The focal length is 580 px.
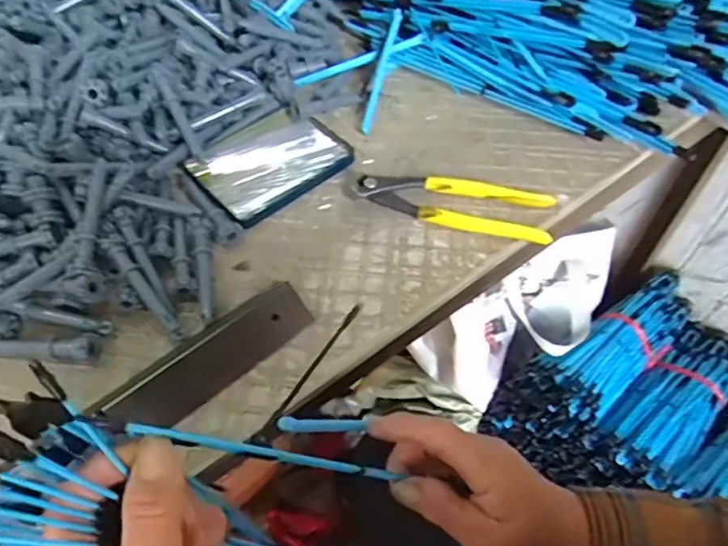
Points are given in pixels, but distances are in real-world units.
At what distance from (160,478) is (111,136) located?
353 millimetres

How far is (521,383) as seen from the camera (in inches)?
33.57

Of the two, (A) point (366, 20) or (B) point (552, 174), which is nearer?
(B) point (552, 174)

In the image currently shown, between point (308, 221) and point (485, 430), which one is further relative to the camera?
point (485, 430)

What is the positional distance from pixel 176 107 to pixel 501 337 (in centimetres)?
58.5

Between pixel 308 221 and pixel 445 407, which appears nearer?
pixel 308 221

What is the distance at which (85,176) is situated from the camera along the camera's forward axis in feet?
1.45

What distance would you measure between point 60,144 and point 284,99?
0.20 meters

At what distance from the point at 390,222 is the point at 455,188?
0.207 ft

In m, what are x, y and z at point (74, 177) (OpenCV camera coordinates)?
(-0.226, -0.074, 0.449)

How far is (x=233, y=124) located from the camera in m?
0.55

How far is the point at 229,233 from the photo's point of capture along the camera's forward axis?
46.3cm

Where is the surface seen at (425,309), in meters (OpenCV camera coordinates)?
(0.047, 0.028, 0.441)

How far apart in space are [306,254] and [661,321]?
63.4 centimetres

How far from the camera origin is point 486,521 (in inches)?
12.11

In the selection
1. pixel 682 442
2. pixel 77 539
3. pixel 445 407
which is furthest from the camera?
pixel 445 407

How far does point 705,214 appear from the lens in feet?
2.67

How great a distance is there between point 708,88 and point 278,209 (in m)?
0.41

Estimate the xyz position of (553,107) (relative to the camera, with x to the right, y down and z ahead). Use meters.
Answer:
(0.171, -0.149, 0.535)

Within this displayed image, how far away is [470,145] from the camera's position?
543mm

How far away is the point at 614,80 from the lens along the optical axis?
52.8 cm

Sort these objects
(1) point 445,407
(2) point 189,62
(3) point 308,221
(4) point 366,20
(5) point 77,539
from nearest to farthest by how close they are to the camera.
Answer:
1. (5) point 77,539
2. (3) point 308,221
3. (2) point 189,62
4. (4) point 366,20
5. (1) point 445,407

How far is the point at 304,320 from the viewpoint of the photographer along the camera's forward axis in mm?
424
